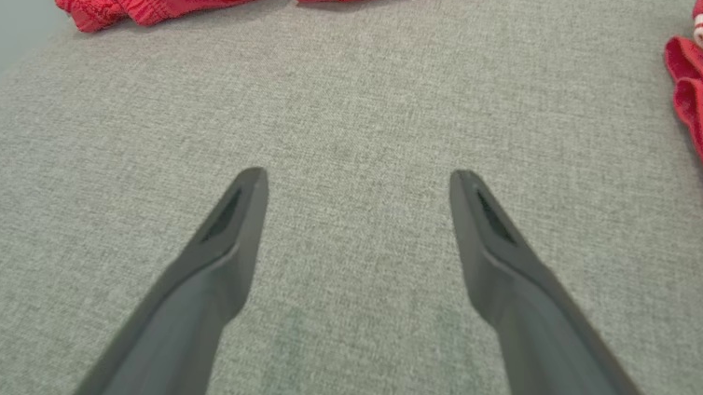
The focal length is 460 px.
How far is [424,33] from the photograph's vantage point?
0.217 m

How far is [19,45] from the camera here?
610mm

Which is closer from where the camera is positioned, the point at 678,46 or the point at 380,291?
the point at 380,291

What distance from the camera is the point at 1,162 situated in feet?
0.607

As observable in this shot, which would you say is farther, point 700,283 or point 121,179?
point 121,179

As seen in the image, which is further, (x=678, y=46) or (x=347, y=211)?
(x=678, y=46)

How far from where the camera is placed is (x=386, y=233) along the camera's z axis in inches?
6.16

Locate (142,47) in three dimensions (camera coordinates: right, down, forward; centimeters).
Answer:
(-10.7, -7.7, 22.4)

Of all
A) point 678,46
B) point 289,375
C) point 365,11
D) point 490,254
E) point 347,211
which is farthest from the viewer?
point 365,11

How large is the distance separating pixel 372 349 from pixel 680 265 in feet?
0.332

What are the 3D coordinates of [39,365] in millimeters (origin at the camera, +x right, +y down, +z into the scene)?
(-96, 52, 140)

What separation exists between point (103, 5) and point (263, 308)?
0.190m

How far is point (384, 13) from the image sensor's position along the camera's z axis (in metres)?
0.228

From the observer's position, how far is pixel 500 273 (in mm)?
81

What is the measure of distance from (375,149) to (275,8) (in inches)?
4.49

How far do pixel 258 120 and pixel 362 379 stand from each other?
107 mm

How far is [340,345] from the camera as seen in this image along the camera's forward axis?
5.50 inches

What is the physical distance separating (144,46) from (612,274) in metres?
0.228

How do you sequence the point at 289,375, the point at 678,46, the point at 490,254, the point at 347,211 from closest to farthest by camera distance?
the point at 490,254, the point at 289,375, the point at 347,211, the point at 678,46

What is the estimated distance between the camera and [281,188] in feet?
0.551

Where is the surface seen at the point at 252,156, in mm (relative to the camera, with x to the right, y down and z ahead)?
(-39, -16, 177)

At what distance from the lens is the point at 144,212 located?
0.543ft

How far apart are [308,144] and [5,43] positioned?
0.642 meters
